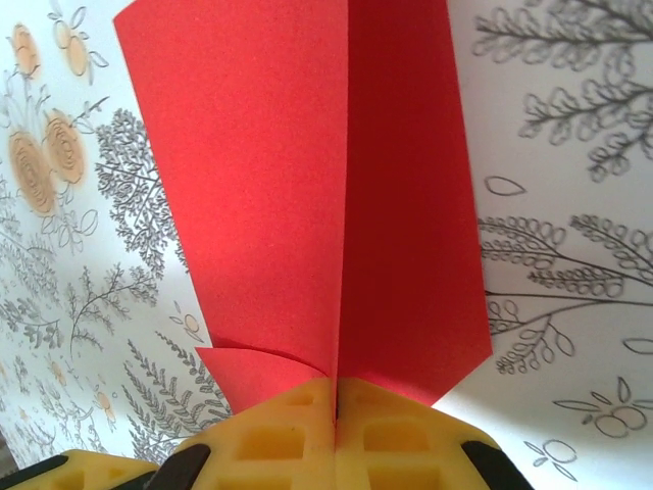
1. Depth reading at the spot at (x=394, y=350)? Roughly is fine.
94 millimeters
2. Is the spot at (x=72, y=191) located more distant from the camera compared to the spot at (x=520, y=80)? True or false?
true
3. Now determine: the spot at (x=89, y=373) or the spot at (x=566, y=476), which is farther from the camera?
the spot at (x=89, y=373)
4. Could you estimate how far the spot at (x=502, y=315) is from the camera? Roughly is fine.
82 millimeters
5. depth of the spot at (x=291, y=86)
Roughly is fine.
92 millimeters
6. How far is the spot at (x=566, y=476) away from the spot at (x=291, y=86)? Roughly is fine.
105 millimeters
